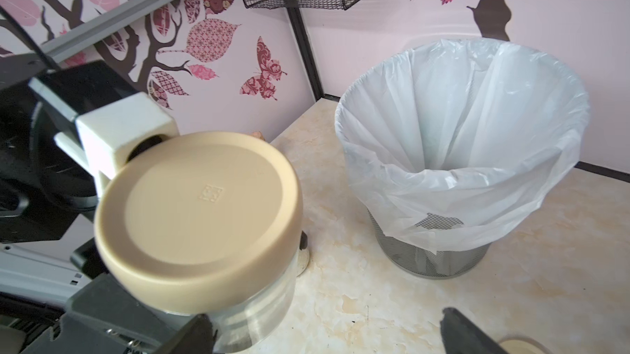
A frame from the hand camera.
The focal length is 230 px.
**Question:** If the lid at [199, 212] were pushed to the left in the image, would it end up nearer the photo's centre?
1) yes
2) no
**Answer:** 2

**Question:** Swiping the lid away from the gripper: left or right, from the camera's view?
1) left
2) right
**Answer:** 1

